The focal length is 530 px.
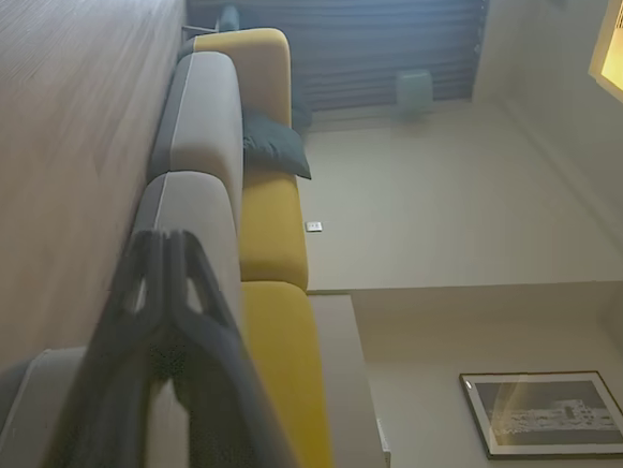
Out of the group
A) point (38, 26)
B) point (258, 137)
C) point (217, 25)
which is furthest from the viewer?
point (217, 25)

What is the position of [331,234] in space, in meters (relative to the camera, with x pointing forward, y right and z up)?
(3.168, 0.103, -0.001)

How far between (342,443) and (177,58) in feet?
7.072

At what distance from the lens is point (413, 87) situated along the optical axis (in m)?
4.052

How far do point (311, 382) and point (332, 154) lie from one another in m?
2.117

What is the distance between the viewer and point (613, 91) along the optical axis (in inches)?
137.49

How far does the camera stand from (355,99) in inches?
168.17

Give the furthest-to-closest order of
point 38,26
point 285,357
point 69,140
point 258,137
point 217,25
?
point 217,25
point 258,137
point 285,357
point 69,140
point 38,26

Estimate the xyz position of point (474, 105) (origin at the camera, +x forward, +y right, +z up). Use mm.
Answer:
(4462, 1248, 1018)

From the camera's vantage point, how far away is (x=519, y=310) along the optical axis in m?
3.131

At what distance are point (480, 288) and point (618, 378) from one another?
76.1 cm

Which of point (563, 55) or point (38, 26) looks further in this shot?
point (563, 55)

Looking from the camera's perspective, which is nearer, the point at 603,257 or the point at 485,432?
the point at 485,432

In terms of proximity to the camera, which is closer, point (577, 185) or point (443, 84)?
point (577, 185)

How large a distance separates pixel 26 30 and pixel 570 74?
3.710 meters

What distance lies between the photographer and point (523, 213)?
3.466 meters

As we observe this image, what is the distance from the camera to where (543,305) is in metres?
3.123

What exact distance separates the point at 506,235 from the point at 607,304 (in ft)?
1.882

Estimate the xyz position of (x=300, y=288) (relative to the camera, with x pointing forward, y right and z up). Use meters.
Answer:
(2.450, -0.058, -0.242)

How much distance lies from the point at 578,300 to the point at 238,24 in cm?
256.9

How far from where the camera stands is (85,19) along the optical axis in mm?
1385

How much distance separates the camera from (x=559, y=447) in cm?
270.0

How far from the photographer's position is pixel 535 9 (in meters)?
4.046
